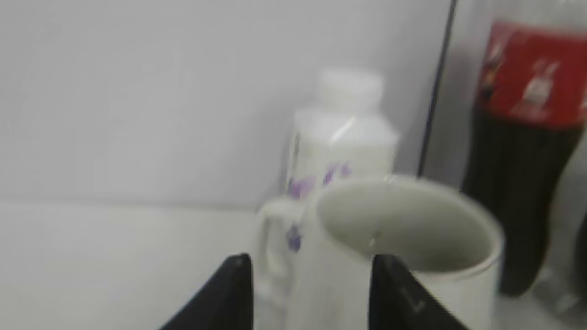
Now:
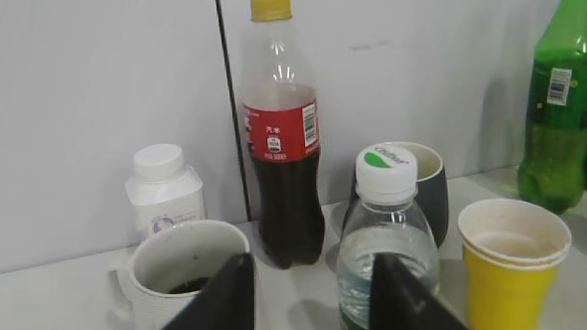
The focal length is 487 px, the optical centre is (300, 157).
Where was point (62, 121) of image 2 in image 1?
[227, 21]
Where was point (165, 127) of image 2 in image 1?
[348, 61]
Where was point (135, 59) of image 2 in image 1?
out of view
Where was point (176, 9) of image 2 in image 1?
out of view
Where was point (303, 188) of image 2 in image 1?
[550, 175]
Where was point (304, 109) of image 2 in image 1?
out of view
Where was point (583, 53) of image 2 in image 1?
out of view
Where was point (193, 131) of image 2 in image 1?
[380, 75]
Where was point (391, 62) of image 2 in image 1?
out of view
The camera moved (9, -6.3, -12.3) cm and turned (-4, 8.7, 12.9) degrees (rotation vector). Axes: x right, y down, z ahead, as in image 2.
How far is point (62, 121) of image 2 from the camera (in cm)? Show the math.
In image 1: (227, 21)
Lens distortion: small
With the camera's turn undone = (227, 21) rotated by (4, -8.7, -12.9) degrees = (112, 7)
Shift in y = 7 - 121 = -114 px
Pixels from centre = 7 - 157 = -150 px
Depth = (focal length * move down - pixels from centre * move ahead) / shift = (487 * (-6.3) - (-150) * (-12.3)) / (-114) = (-3068.1 - 1845) / (-114) = -4913.1 / (-114) = 43.1 cm
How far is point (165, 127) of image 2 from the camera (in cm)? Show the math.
In image 1: (348, 61)
Lens distortion: small
With the camera's turn undone = (348, 61) rotated by (4, -8.7, -12.9) degrees = (248, 25)
Shift in y = 25 - 127 = -102 px
Pixels from centre = 25 - 157 = -132 px
Depth = (focal length * move down - pixels from centre * move ahead) / shift = (487 * (-6.3) - (-132) * (-12.3)) / (-102) = (-3068.1 - 1623.6) / (-102) = -4691.7 / (-102) = 46.0 cm
